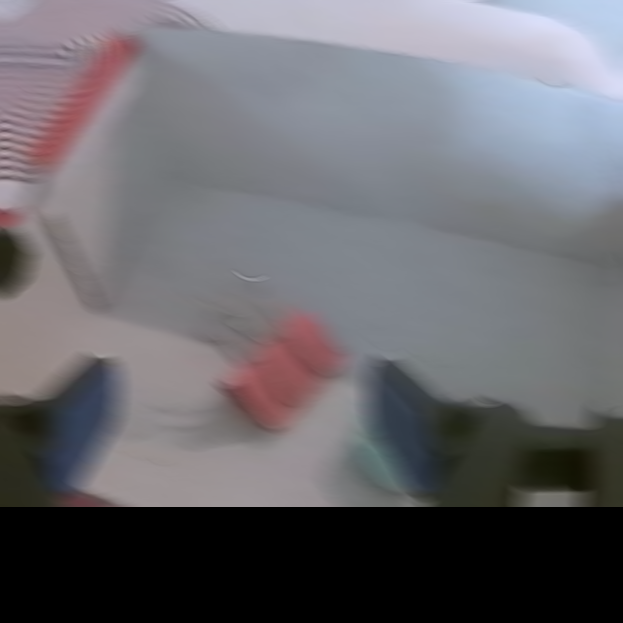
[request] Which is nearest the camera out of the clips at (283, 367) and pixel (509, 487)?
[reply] pixel (509, 487)
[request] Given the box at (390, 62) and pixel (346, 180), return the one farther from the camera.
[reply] pixel (346, 180)
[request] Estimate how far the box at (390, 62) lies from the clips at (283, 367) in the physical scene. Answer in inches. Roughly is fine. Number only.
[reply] 6
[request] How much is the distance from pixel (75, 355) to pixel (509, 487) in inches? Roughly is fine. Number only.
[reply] 11
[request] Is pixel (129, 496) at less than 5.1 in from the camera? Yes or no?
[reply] no
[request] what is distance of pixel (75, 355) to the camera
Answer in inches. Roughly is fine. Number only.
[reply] 12
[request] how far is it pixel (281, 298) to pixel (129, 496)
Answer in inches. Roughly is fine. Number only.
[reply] 5
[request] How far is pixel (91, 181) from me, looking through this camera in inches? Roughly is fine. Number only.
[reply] 12
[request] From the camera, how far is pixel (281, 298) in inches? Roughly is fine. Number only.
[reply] 13
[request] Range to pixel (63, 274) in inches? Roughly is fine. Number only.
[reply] 11
